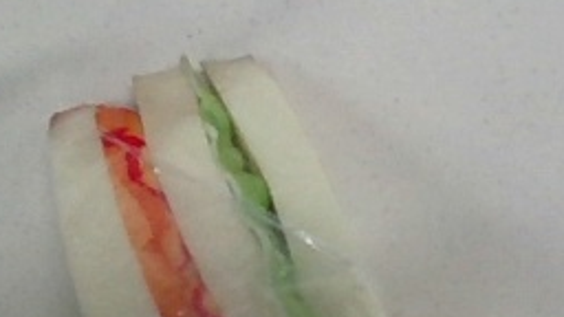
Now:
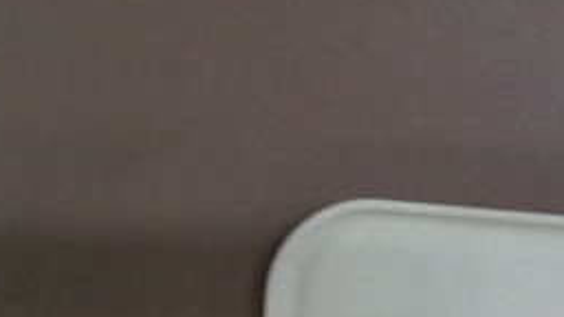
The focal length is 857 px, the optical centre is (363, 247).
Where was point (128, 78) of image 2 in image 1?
out of view
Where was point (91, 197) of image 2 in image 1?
out of view
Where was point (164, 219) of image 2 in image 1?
out of view
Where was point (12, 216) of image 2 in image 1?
out of view
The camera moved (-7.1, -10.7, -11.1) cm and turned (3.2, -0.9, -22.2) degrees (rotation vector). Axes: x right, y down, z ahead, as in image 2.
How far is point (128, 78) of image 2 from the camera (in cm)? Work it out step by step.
Match in image 1: out of view, so can't triangulate
Estimated depth: about 28.5 cm
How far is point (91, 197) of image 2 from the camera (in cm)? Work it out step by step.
Match in image 1: out of view, so can't triangulate
Estimated depth: about 29.1 cm
